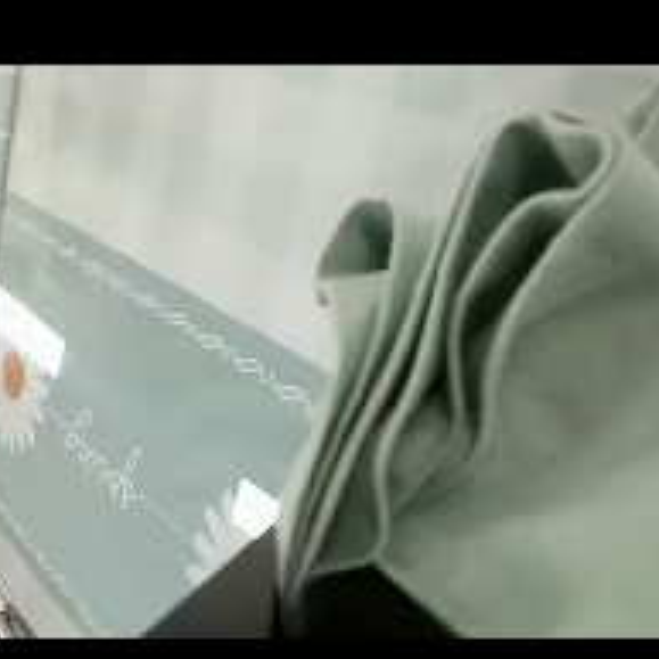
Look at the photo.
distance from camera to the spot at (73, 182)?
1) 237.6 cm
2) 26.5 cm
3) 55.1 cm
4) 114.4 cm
3
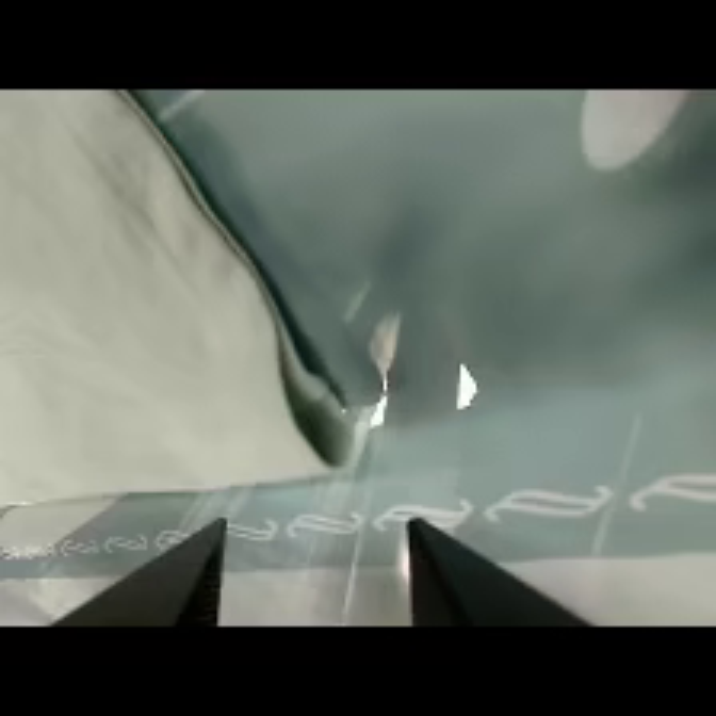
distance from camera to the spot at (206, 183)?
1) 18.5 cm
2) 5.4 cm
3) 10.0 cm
1
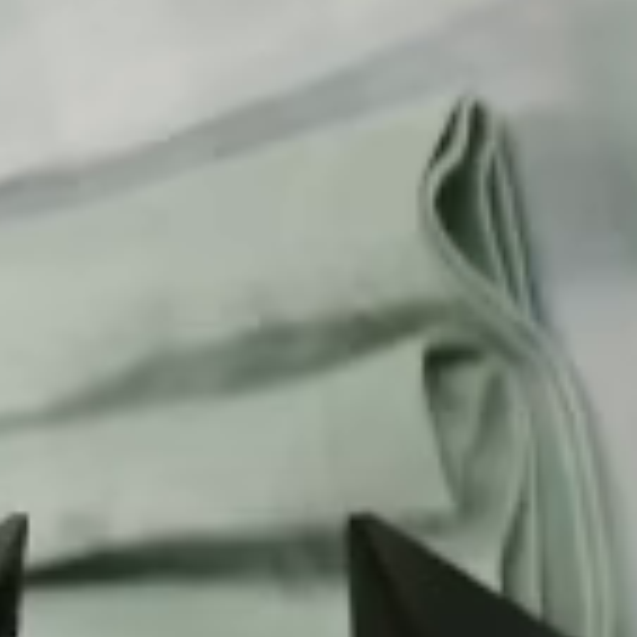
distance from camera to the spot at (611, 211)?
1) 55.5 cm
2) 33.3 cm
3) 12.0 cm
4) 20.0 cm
4
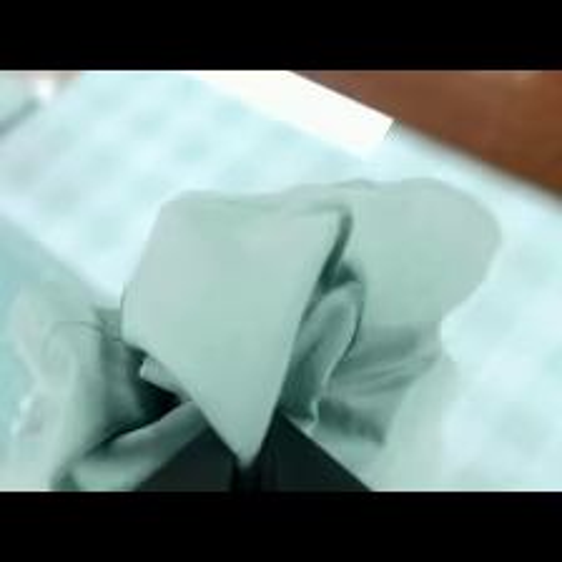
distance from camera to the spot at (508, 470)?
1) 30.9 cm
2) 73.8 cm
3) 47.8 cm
3
